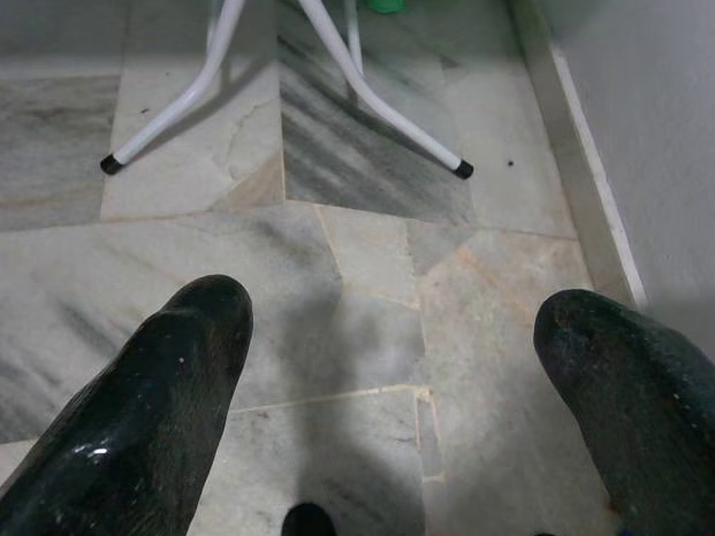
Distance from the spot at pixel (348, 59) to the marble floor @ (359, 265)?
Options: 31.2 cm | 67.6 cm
31.2 cm
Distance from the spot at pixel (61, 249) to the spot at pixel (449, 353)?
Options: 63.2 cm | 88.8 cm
63.2 cm
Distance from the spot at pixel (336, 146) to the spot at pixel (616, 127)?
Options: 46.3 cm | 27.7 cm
46.3 cm
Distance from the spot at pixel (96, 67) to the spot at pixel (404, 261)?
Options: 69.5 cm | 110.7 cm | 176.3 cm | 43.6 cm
69.5 cm
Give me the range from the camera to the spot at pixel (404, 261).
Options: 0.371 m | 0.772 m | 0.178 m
0.772 m
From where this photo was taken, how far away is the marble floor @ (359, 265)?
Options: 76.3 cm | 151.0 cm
76.3 cm
